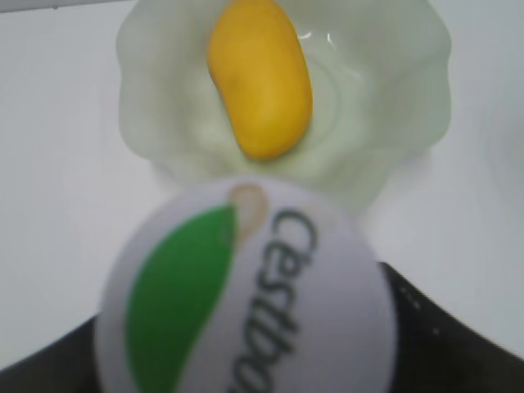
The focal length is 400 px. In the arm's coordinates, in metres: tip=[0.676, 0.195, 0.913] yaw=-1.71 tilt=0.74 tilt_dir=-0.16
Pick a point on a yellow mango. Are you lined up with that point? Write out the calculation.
Yellow mango: pixel (255, 56)
Going straight down, the gripper lands at: (261, 313)
Gap right in the picture ≈ -0.007 m
Gap up in the picture ≈ 0.141 m
Picture right, in the arm's axes = (cos(yaw), sin(yaw)) = (cos(-1.71), sin(-1.71)) = (-0.139, -0.990)
Picture up, in the arm's axes = (-sin(yaw), cos(yaw)) = (0.990, -0.139)
Move = gap right · picture right + gap up · picture up = -0.007 · (-0.139, -0.990) + 0.141 · (0.990, -0.139) = (0.141, -0.013) m
New position = tip + move = (0.676, 0.195) + (0.141, -0.013) = (0.817, 0.182) m
Length of the move = √(0.141² + (-0.013)²) = 0.142 m
Lined up (within 0.02 m)? 0.142 ≥ 0.02, so no
